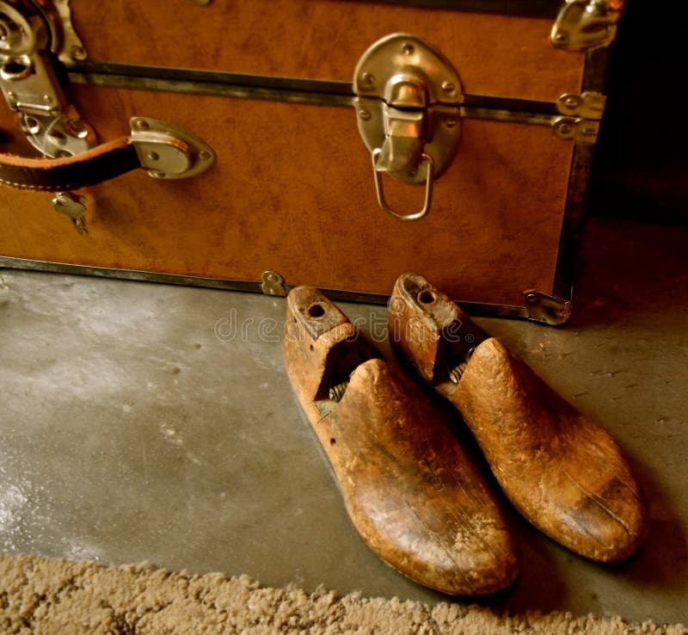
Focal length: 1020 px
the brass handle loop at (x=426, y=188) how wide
roughly 45 mm
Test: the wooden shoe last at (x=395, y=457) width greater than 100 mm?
no
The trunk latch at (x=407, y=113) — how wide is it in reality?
roughly 68 mm
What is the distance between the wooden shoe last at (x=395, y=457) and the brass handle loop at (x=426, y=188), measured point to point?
roughly 185 mm
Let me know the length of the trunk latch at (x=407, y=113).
roughly 123 mm
